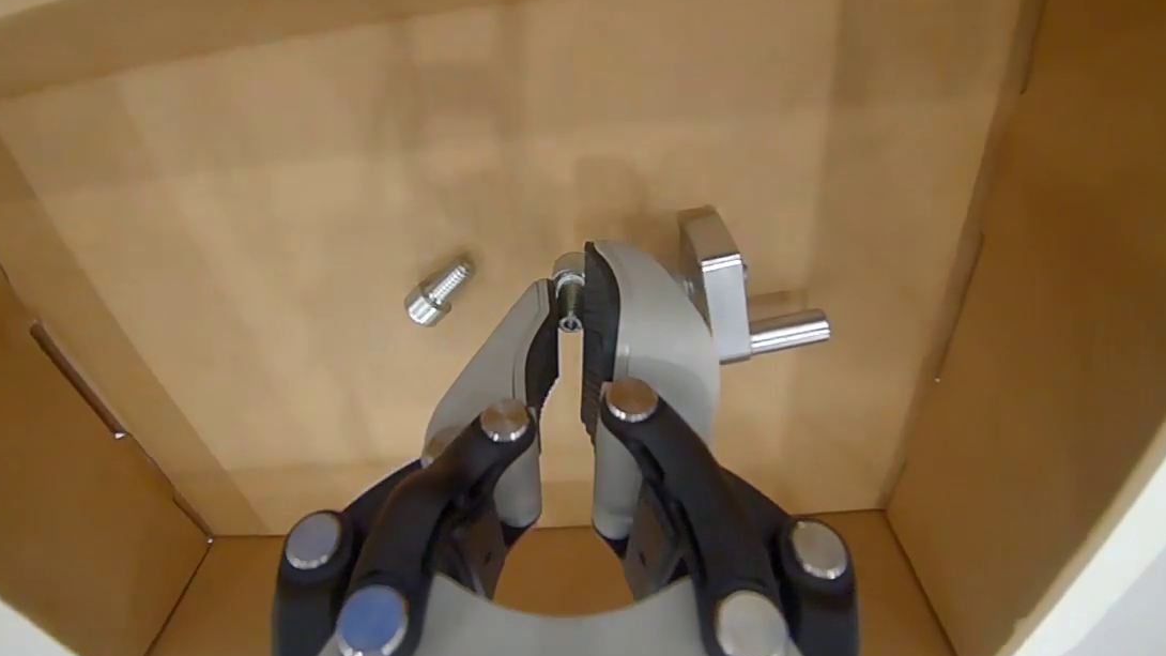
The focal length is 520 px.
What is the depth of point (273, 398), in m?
0.183
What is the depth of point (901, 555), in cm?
19.3
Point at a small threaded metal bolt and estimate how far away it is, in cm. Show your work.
Position in the image: (427, 304)
Endpoints: (411, 318), (472, 264)
Apparent size = √((472 − 411)² + (318 − 264)²) = 81 px
Real size ≈ 2.4 cm
Distance from the camera = focal length × real size ÷ apparent size = 520 × 2.4 ÷ 81 = 15.4 cm
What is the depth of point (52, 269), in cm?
15.5
